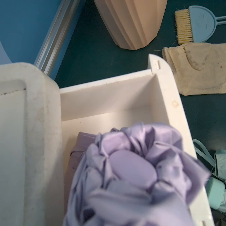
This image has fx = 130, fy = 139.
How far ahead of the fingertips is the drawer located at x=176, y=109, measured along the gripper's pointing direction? 3.8 centimetres.
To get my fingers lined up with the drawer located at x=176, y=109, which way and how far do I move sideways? Right 4.5 centimetres.
